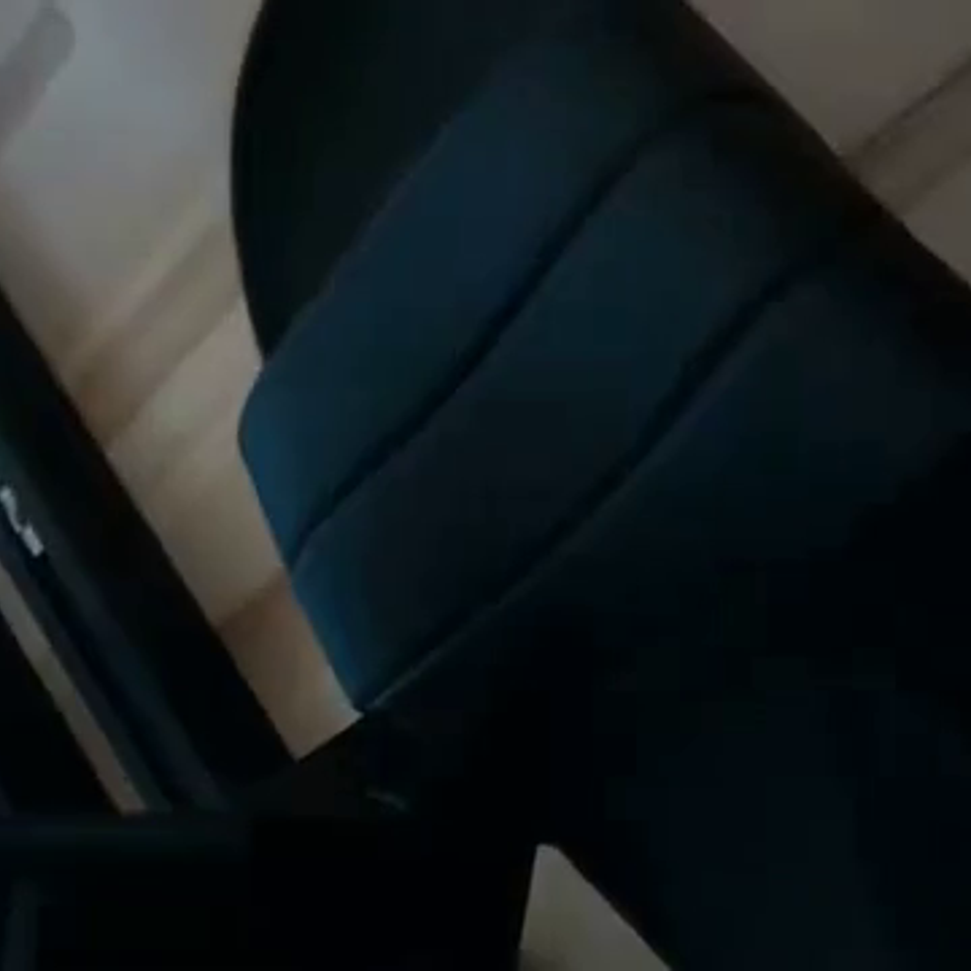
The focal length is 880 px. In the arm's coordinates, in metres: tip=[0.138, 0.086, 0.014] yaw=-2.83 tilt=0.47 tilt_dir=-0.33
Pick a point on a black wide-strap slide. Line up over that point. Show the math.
Black wide-strap slide: pixel (621, 462)
Spot straight below the gripper: (680, 644)
Error right in the image ≈ -0.002 m
Error up in the image ≈ 0.024 m
Image right, in the arm's axes = (cos(yaw), sin(yaw)) = (cos(-2.83), sin(-2.83)) = (-0.952, -0.307)
Image up, in the arm's axes = (-sin(yaw), cos(yaw)) = (0.307, -0.952)
Move = error right × image right + error up × image up = -0.002 × (-0.952, -0.307) + 0.024 × (0.307, -0.952) = (0.009, -0.022) m
Goal = tip + move = (0.138, 0.086) + (0.009, -0.022) = (0.147, 0.064) m
Length of the move = √(0.009² + (-0.022)²) = 0.024 m
Already lined up (within 0.02 m)? 0.024 ≥ 0.02, so no
